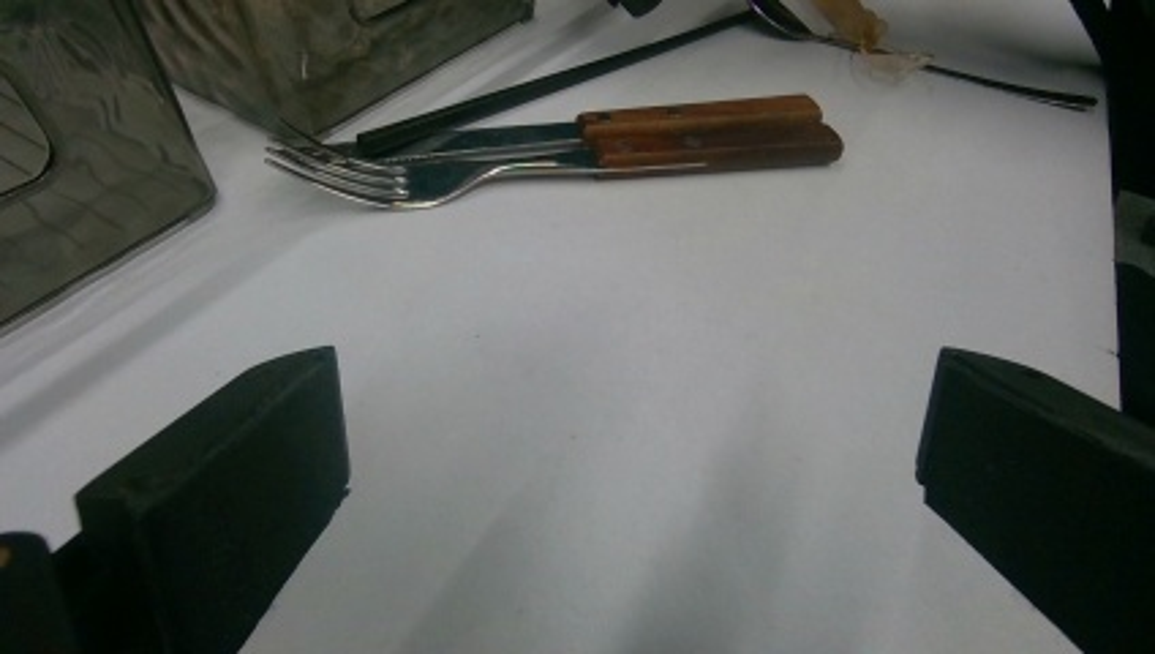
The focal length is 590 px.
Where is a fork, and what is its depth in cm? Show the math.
Position in the image: (388, 183)
Edges: (301, 177), (835, 158)
Apparent size = √((835 - 301)² + (177 - 158)²) = 534 px
Actual size ≈ 19.2 cm
Distance from the camera = focal length · actual size / apparent size = 590 · 19.2 / 534 = 21.2 cm
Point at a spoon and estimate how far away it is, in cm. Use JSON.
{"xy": [796, 34], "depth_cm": 30.4}
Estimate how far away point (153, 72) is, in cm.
15.5
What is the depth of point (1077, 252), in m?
0.215
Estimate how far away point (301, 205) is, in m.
0.192
